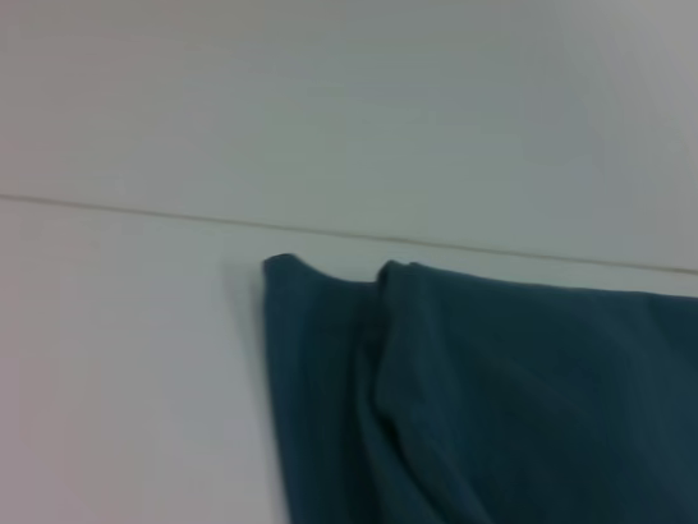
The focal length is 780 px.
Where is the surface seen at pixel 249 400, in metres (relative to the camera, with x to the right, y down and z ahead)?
(-0.031, 0.044, 0.247)

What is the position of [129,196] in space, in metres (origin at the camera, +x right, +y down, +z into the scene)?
(-0.084, -0.025, 0.298)

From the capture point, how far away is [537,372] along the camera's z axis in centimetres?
29.3

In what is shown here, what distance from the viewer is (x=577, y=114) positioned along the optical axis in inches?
18.12

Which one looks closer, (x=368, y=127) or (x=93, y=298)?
(x=93, y=298)

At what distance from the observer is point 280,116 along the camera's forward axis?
366 millimetres

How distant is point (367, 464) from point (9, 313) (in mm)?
121

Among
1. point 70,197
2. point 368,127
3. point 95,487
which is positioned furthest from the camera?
point 368,127

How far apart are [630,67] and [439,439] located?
14.81 inches

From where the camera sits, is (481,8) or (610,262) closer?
(610,262)

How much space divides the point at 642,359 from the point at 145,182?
8.29 inches

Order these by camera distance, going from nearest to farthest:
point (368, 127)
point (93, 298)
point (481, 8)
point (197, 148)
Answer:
point (93, 298)
point (197, 148)
point (368, 127)
point (481, 8)

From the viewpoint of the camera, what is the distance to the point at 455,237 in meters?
0.340

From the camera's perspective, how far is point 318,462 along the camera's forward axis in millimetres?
236

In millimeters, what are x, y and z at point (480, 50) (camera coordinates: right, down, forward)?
(81, -131, 485)

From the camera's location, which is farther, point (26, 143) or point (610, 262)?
point (610, 262)

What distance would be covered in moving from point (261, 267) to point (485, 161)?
153mm

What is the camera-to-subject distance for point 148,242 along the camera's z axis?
0.931 feet

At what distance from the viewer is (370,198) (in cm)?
34.2

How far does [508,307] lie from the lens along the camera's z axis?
0.315 m

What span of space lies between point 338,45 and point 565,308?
20.2cm

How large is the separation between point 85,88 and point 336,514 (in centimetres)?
21.7

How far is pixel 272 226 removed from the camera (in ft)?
1.016
